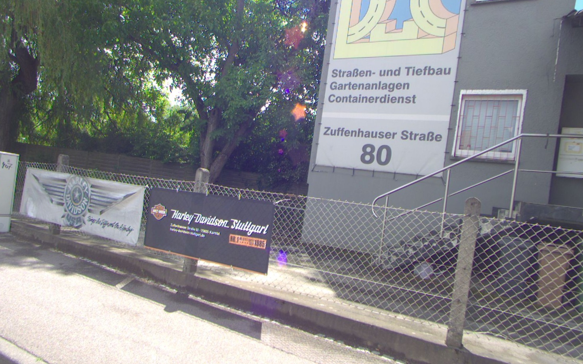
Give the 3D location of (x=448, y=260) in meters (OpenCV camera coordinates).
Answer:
(3.29, 1.59, 8.31)

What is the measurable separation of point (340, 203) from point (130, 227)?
17.7 ft

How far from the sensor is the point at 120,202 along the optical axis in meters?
5.47

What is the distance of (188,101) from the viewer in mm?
16261

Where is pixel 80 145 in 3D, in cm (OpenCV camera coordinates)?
(-1104, -183, 2003)

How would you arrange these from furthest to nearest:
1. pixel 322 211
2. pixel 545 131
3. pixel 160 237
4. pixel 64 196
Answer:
pixel 322 211 > pixel 545 131 > pixel 64 196 > pixel 160 237

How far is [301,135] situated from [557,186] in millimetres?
11264

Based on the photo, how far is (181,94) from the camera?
53.6 ft

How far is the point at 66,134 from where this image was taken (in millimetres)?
20045

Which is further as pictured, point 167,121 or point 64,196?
point 167,121

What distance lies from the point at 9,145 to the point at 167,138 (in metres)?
7.65

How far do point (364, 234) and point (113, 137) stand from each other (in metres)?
17.2

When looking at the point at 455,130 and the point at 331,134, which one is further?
the point at 331,134

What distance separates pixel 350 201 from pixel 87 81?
13.0 metres

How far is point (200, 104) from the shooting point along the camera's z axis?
667 inches

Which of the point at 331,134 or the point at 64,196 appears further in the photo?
the point at 331,134

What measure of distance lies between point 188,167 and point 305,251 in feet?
34.6

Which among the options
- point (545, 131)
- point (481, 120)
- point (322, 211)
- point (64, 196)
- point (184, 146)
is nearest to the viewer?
point (64, 196)

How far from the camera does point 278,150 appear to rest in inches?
692

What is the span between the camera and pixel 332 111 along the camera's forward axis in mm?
9817

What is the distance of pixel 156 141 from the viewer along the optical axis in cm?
1878

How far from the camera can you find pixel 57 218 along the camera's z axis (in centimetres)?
616

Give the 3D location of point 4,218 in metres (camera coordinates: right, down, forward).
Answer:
(-5.03, 0.62, 6.62)
